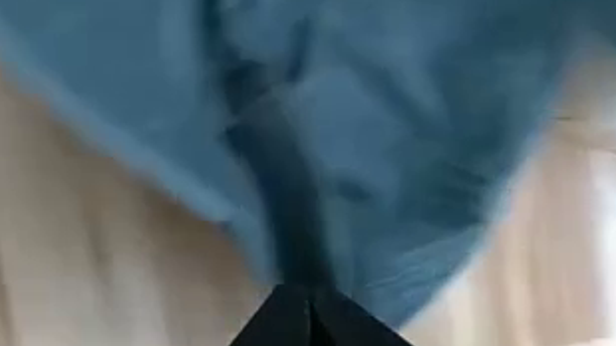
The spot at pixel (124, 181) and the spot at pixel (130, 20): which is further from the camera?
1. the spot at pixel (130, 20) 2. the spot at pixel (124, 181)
2
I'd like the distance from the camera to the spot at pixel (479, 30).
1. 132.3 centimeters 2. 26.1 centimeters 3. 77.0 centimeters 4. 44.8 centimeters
2
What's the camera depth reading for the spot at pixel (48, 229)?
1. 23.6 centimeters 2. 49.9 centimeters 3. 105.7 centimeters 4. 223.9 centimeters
1
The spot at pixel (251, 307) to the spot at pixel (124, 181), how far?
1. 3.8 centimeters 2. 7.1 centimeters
2
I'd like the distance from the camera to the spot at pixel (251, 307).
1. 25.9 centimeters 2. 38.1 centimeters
1
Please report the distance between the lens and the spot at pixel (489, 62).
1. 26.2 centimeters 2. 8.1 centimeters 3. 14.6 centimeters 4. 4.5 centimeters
1
